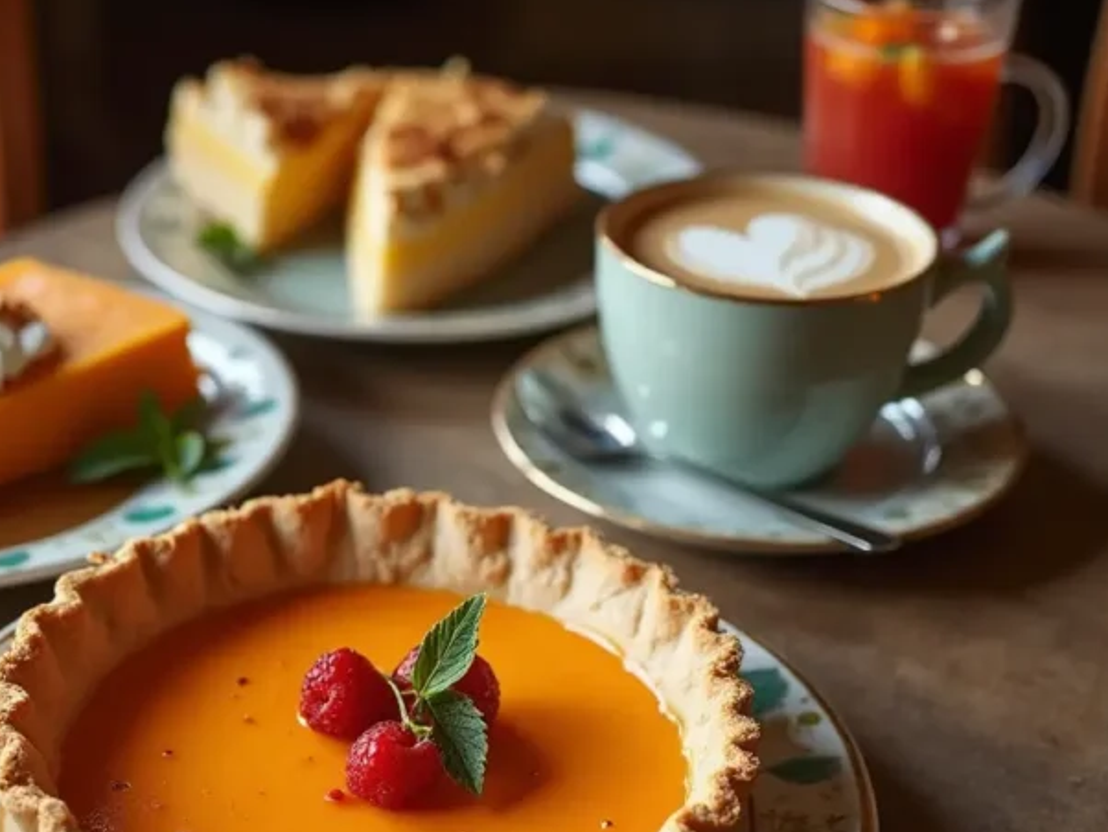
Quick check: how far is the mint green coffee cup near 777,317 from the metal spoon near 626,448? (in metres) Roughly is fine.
~0.07 metres
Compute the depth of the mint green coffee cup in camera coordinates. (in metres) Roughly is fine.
~0.77 metres
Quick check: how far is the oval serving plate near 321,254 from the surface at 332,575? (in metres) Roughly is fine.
~0.27 metres
